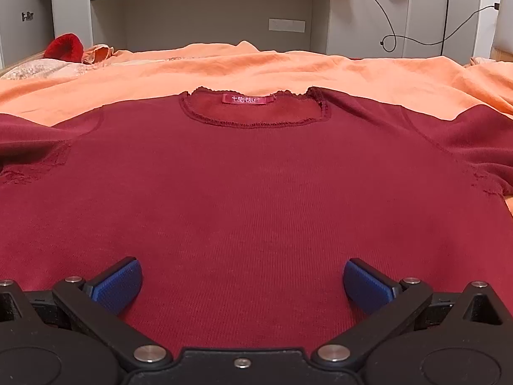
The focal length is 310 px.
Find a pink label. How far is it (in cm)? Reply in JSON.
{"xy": [228, 98], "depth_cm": 34.1}
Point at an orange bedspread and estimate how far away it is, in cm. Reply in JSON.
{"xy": [501, 88], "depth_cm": 42.5}
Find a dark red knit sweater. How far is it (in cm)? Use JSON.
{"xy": [242, 209], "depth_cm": 18.4}
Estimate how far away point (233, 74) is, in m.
0.473
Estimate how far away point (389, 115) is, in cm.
32.4
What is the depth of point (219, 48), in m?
1.061
